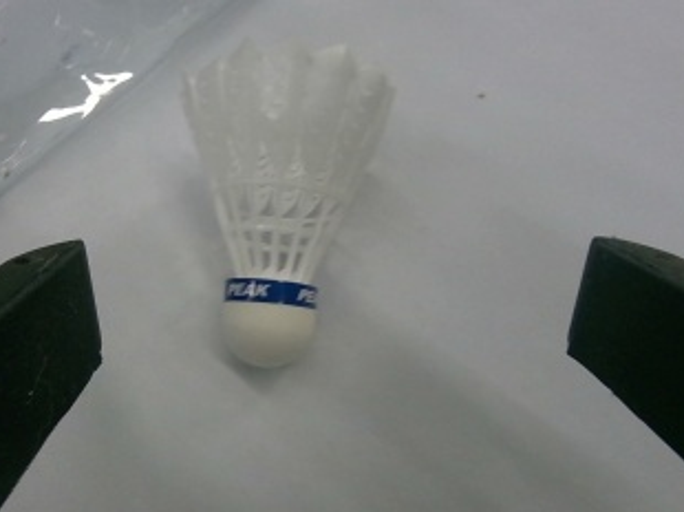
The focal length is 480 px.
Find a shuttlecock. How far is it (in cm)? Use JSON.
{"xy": [287, 107], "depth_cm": 13.4}
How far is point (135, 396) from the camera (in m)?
0.143
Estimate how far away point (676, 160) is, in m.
0.160
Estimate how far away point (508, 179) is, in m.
0.163
